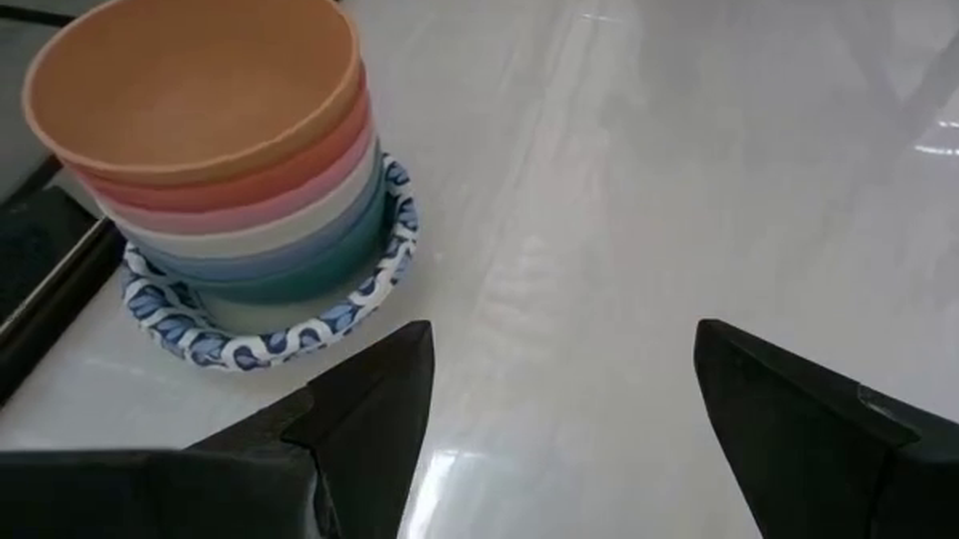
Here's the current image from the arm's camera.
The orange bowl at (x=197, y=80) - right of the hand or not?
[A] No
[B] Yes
A
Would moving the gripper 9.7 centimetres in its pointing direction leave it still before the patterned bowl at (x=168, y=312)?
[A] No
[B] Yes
B
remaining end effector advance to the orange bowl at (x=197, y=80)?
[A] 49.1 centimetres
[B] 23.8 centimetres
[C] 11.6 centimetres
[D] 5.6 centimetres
B
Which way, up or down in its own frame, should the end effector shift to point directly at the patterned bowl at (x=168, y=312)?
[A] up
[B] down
B
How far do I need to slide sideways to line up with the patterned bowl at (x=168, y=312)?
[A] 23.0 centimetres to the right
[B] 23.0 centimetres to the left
B
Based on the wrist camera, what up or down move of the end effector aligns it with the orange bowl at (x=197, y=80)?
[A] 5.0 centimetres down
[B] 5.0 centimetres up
B
